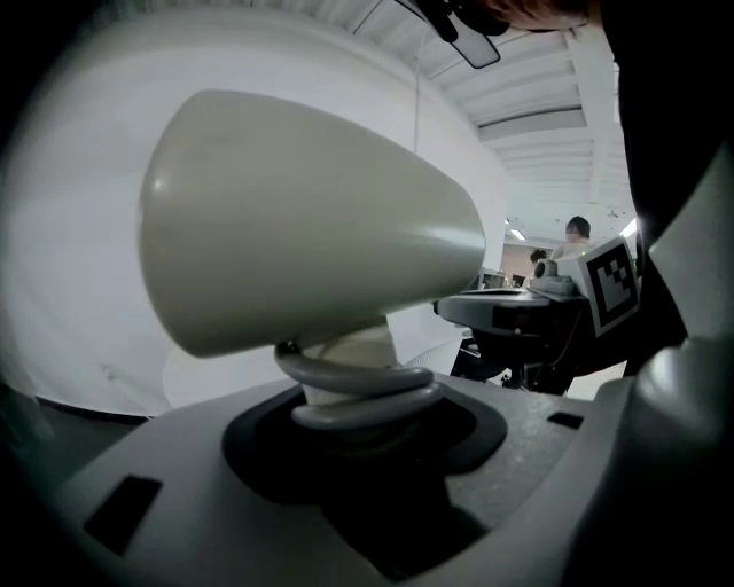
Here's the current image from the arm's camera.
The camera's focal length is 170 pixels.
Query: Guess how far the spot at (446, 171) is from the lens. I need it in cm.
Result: About 106.3 cm.
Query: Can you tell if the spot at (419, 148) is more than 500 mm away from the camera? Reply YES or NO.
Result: YES.
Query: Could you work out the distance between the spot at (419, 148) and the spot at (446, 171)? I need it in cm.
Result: About 31.9 cm.
